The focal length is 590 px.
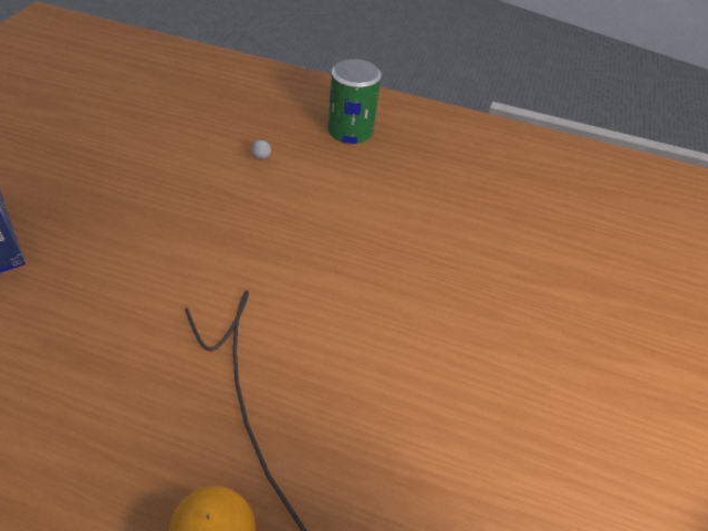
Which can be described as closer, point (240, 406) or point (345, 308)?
point (240, 406)

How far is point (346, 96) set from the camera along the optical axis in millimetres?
876

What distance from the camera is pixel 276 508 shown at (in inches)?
22.01

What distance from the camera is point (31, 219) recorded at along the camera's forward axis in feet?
2.543

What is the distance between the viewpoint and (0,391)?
61.0cm

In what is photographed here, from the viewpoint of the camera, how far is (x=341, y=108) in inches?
35.22

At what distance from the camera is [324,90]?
3.411ft

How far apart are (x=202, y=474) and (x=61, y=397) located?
17.7 centimetres

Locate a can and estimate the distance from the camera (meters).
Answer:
[353,101], 0.879 meters

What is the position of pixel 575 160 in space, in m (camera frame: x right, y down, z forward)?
(0.353, -0.167, 0.963)

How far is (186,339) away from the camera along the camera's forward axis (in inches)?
26.53

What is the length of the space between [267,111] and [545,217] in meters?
0.475

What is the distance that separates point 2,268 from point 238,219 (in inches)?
11.65

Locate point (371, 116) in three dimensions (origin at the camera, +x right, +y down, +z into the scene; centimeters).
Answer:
(2.6, -22.9, 91.4)

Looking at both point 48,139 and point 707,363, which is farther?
point 48,139

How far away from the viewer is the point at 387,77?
2.844 metres

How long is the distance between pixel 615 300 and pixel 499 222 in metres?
0.183

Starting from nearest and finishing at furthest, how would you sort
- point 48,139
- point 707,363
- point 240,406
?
point 240,406 < point 707,363 < point 48,139
